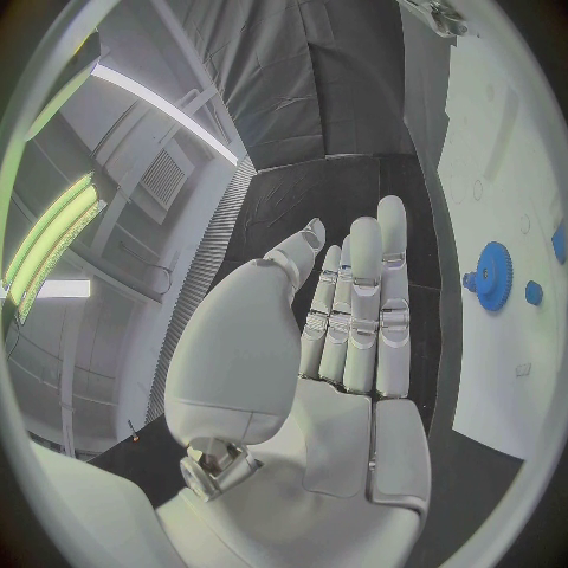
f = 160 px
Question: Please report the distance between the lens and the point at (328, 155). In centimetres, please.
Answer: 105.7 cm

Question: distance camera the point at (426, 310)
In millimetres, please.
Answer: 532 mm

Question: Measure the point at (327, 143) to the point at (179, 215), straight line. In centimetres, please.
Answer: 156.8 cm

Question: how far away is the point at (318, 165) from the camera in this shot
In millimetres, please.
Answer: 1054 mm

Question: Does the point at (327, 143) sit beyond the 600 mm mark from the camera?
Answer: Yes

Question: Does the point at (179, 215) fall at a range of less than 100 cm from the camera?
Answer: No

